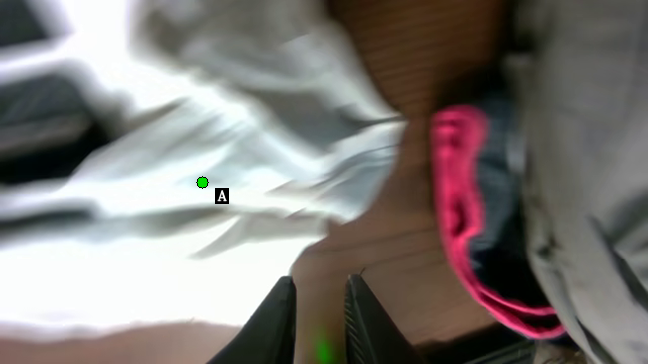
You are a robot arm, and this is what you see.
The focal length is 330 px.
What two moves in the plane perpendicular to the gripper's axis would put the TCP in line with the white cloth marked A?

left 6.0 centimetres, up 0.1 centimetres

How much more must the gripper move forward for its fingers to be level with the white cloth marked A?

7.9 centimetres

